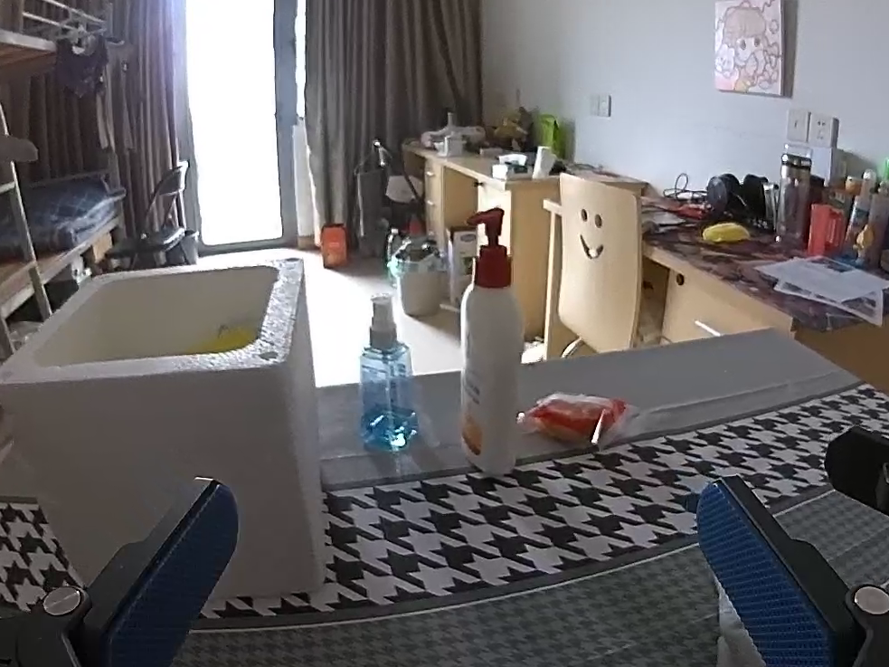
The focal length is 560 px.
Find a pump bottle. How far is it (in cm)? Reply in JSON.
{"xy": [491, 359], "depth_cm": 36.7}
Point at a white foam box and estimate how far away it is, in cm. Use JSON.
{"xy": [173, 423], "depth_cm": 22.6}
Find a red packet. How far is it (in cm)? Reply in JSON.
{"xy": [575, 415], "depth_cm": 43.7}
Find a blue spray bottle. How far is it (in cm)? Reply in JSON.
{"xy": [387, 386], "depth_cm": 40.9}
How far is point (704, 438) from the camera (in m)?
0.44
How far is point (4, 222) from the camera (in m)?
2.16
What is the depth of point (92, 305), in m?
0.31
